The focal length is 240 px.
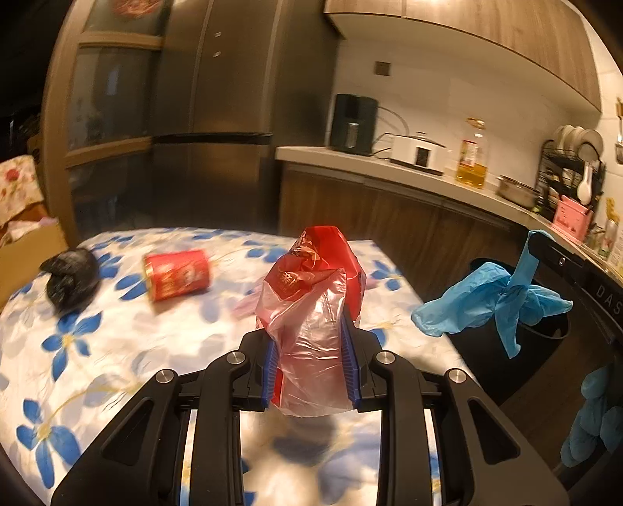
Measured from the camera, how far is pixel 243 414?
0.17 meters

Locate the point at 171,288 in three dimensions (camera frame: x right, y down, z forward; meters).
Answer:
(-0.163, 0.040, 0.248)

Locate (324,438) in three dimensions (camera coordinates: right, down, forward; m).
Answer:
(0.012, 0.154, 0.158)

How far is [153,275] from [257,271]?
0.17 m

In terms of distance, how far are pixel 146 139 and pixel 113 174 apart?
10.36 inches

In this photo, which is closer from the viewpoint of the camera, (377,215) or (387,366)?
(387,366)

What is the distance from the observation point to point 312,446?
0.15m

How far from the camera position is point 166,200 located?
1.05 meters

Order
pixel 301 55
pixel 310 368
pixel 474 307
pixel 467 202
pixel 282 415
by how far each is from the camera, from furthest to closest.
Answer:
pixel 301 55 → pixel 467 202 → pixel 282 415 → pixel 474 307 → pixel 310 368

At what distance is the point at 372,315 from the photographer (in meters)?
0.32

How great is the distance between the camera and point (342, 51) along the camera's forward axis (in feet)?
3.41

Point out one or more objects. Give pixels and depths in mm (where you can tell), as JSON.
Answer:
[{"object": "blue glove", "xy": [491, 300]}, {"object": "red plastic bag", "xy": [312, 308], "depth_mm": 107}, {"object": "flowered counter", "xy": [117, 335], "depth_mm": 198}]

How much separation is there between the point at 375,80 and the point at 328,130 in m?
0.42

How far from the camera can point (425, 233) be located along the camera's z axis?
31.45 inches

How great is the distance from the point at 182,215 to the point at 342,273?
1.13 metres

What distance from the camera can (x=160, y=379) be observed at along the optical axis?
0.197 ft

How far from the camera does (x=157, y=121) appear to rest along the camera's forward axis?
0.89m

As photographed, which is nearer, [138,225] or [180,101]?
[180,101]
